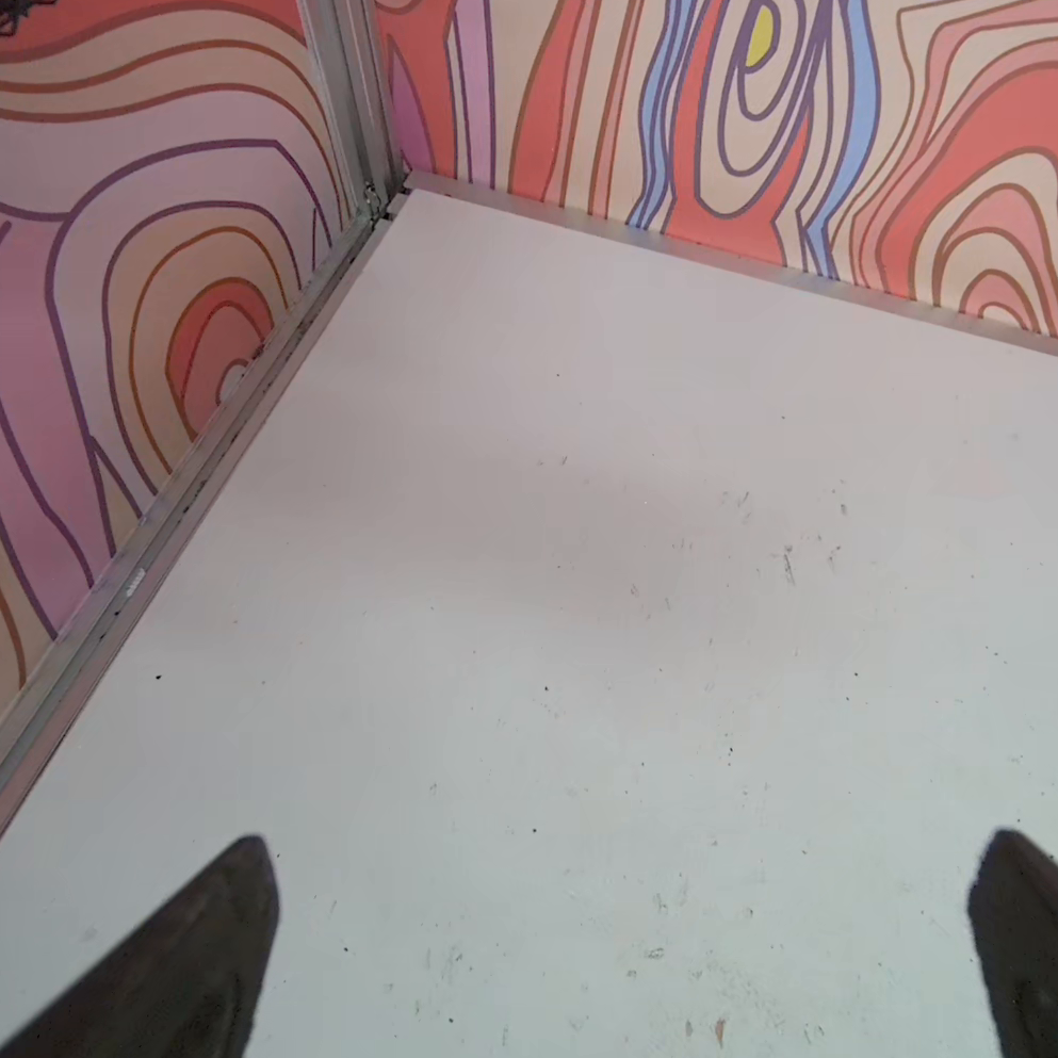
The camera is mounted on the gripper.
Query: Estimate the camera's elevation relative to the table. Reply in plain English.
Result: The camera is at 34.7 cm.
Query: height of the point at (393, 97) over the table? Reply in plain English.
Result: It's 3.6 cm up.
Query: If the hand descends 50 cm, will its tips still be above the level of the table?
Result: no
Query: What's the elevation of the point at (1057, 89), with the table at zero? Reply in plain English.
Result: It's 13.6 cm up.
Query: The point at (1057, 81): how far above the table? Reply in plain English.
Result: It's 14.0 cm up.
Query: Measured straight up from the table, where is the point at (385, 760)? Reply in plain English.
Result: It's 0.0 cm up.
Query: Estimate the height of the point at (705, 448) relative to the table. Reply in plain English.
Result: It's 0.0 cm up.
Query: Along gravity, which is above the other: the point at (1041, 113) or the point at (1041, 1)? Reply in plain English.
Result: It's the point at (1041, 1).
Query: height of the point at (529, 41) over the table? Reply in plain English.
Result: Its height is 9.4 cm.
